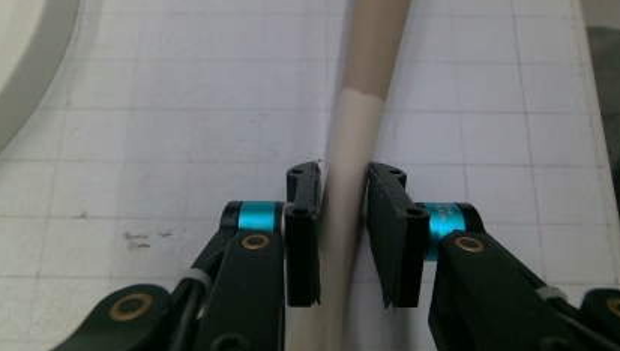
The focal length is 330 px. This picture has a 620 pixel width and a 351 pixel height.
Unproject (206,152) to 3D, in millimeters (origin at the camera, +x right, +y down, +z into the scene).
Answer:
(-36, -8, 115)

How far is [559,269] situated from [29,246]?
0.583 ft

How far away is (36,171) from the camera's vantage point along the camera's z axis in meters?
0.114

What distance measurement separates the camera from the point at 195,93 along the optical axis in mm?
119

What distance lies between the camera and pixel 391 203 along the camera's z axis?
76mm

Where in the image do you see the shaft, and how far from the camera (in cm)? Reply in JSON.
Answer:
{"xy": [347, 182], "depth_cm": 9.5}

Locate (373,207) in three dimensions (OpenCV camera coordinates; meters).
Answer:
(0.018, 0.009, 0.091)

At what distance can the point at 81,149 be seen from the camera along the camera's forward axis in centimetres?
11.6

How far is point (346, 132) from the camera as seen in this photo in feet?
0.328

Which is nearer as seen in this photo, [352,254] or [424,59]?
[352,254]

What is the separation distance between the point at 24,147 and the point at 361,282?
0.413 ft

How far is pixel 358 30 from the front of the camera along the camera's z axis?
0.105 meters

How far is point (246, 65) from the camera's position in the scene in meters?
0.121

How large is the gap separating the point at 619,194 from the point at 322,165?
0.106 meters

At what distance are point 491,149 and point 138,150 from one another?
4.93 inches

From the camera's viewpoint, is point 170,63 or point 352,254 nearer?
point 352,254

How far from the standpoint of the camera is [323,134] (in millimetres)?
115
